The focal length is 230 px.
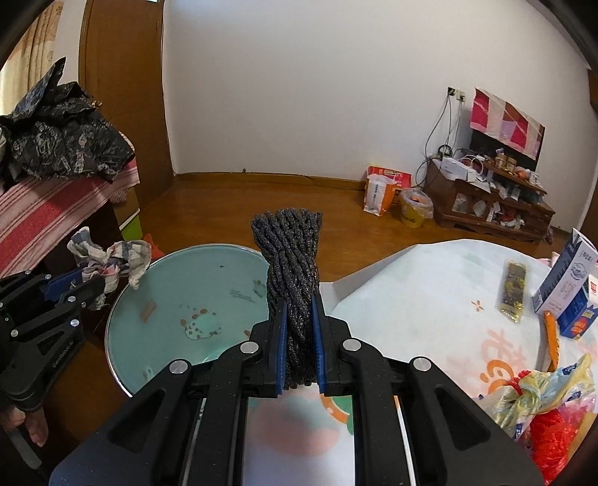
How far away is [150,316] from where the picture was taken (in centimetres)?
26.6

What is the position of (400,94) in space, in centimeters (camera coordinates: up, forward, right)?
(116.7, 137.8, 81.0)

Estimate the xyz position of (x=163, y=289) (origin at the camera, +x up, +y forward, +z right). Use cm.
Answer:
(-6.3, 28.5, -18.9)

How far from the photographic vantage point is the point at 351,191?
1884 millimetres

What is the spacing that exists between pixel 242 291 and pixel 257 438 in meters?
0.233

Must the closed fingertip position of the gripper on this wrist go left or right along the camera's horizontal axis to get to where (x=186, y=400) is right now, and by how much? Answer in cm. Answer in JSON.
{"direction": "left", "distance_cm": 3.5}

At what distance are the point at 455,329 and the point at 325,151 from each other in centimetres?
183.7

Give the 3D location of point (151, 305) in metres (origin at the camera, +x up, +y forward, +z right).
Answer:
(-0.086, 0.270, -0.202)

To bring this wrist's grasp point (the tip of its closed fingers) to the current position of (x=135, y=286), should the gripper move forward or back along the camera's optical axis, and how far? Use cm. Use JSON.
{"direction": "forward", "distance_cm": 4.7}

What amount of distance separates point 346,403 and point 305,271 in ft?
0.337

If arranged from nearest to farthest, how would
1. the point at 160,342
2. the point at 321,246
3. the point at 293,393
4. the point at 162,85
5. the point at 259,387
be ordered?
the point at 259,387, the point at 293,393, the point at 160,342, the point at 321,246, the point at 162,85

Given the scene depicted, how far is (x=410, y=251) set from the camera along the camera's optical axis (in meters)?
0.282

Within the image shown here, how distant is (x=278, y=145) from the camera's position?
1.826 m

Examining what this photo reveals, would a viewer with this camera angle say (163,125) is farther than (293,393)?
Yes

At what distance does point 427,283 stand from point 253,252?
21.4 cm

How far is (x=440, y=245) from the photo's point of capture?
0.293m

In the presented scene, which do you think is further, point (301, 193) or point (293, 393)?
point (301, 193)

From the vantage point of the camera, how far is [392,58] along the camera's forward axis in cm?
120.4

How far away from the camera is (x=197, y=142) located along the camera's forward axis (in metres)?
1.873

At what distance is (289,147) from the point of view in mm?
1820

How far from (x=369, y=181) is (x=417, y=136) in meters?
0.654

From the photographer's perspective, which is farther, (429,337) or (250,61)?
(250,61)

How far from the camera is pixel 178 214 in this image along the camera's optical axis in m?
1.567

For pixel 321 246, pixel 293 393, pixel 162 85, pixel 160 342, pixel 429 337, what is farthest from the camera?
pixel 162 85

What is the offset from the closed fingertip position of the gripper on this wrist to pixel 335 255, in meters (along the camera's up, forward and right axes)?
(-0.023, 1.118, 0.213)

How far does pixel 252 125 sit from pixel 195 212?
2.844ft

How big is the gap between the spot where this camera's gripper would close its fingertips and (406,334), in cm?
12.1
